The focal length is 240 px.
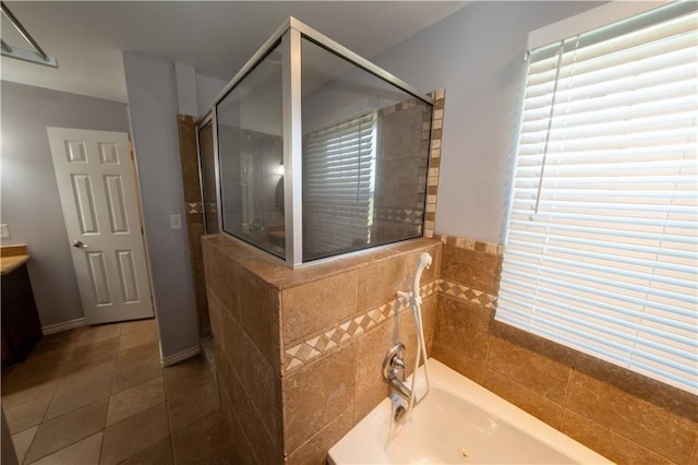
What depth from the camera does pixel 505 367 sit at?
3.51ft

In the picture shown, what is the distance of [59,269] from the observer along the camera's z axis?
2.18 meters

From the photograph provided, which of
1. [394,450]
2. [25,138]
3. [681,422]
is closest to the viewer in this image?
[681,422]

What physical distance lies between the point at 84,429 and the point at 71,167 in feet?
6.77

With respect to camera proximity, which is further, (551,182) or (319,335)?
(551,182)

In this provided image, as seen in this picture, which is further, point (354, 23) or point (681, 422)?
point (354, 23)

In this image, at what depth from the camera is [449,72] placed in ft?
3.86

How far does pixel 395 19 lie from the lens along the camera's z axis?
3.96 feet

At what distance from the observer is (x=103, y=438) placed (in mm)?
1305

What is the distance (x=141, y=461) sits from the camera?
120 centimetres

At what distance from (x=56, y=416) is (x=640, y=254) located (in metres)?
2.95

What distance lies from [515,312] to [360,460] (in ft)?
2.73

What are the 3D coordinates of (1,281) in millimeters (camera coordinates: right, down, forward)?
(-2534, 354, 1715)

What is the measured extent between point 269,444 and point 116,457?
110cm

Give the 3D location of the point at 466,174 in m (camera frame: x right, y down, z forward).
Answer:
(0.57, -0.28, 1.14)

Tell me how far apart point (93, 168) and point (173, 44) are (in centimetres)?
155

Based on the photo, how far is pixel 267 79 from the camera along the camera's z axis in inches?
34.4

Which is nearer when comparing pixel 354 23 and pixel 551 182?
pixel 551 182

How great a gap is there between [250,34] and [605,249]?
1.95m

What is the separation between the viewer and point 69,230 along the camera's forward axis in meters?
2.14

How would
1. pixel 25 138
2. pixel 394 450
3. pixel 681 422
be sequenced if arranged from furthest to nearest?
pixel 25 138, pixel 394 450, pixel 681 422

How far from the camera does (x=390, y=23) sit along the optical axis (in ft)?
4.06

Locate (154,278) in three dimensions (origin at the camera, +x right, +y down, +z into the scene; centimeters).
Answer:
(-145, 34, 175)
